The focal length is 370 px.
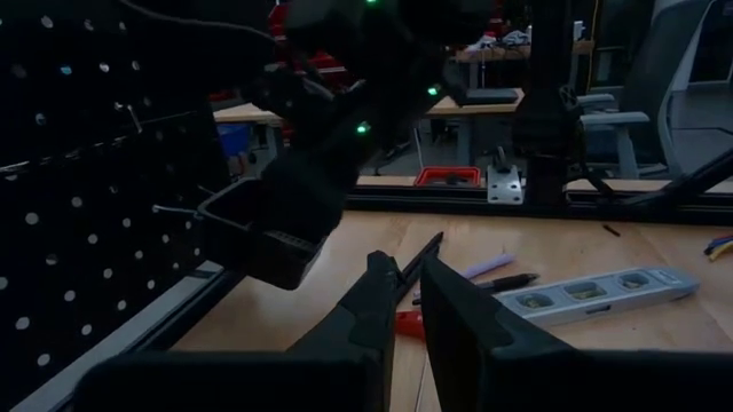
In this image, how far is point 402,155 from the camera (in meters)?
2.630

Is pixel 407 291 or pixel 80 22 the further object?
pixel 407 291

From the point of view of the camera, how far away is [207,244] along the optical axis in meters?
0.342

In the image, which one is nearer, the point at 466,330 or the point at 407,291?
the point at 466,330

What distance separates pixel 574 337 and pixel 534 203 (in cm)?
26.1

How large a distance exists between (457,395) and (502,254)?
402mm

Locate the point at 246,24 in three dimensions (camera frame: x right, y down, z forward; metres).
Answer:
(-0.110, -0.166, 0.330)

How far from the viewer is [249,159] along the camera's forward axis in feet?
11.777

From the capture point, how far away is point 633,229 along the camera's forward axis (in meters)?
0.485

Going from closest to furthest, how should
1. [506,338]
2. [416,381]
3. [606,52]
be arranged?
[506,338] → [416,381] → [606,52]

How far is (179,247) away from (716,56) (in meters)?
6.715

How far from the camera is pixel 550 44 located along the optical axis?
1.491 ft

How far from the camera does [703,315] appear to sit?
33.0cm

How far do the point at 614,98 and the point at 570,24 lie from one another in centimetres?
167.9

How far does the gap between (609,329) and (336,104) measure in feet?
1.001

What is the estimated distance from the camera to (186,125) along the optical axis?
0.391m

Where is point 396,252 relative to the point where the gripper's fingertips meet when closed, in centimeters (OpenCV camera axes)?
(2.6, 3.7, 37.4)

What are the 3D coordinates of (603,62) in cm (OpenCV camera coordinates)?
(248.7, -156.8, 390.5)

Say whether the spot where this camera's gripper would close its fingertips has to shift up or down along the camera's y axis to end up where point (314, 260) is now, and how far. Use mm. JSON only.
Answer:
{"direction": "down", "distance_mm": 31}

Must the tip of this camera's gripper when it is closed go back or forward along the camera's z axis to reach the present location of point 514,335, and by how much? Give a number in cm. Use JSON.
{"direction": "back", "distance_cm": 4.8}

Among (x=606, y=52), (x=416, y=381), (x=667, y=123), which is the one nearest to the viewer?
(x=416, y=381)

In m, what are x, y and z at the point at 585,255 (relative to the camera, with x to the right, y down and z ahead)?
(0.258, 0.055, 0.439)

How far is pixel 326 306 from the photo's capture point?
15.41 inches

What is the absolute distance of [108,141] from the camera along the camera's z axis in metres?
0.309

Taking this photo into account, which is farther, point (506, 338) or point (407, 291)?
point (407, 291)

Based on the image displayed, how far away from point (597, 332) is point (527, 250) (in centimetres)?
15.2

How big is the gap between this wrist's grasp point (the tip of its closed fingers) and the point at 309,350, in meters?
0.056
